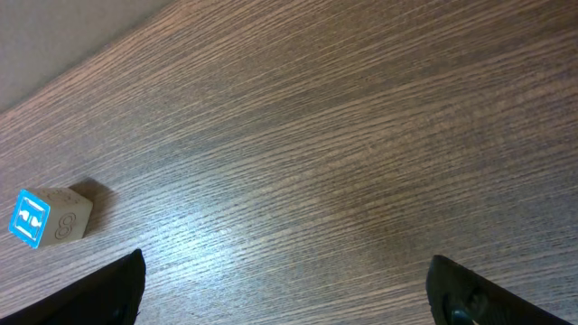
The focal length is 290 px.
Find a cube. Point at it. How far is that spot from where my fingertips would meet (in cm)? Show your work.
Where the fingertips would meet: pixel (285, 269), depth ~ 9.5 cm
Cube: pixel (51, 215), depth ~ 17.8 cm
Ahead = object depth - fingertip depth = 17.8 - 9.5 = 8.3 cm
Right of the fingertips ~ -14.4 cm
Down from the fingertips ~ -0.2 cm
Straight-line distance = sqrt(ahead**2 + right**2 + down**2) = sqrt(8.3**2 + (-14.4)**2 + (-0.2)**2) = 16.6 cm
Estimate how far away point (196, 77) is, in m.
0.188
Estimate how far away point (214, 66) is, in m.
0.184
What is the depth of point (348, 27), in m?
0.164
